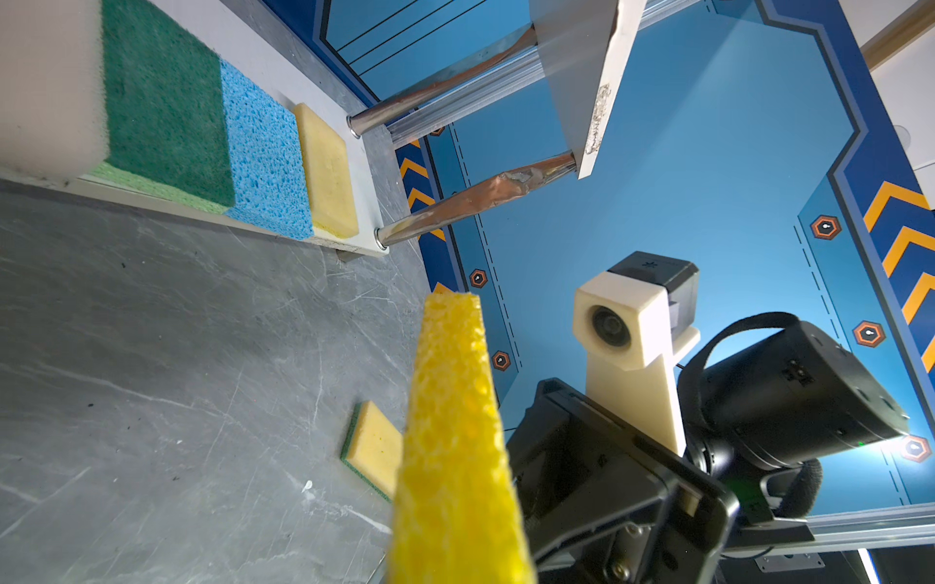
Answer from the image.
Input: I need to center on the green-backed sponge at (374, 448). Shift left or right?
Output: Left.
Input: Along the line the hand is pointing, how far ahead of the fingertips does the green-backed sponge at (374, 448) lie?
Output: 208 mm.
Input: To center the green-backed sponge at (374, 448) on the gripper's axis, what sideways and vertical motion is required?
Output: Left: 94 mm, down: 248 mm.
